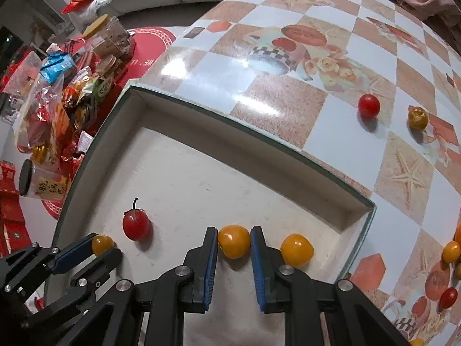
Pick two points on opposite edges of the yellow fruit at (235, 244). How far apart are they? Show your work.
True size ≈ 2.1 cm
Endpoints: (229, 225), (240, 257)
Size in pixels = sqrt((240 - 229)^2 + (257 - 225)^2) = 34 px
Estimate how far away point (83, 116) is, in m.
0.376
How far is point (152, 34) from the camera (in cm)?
50.0
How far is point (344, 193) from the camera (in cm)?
10.3
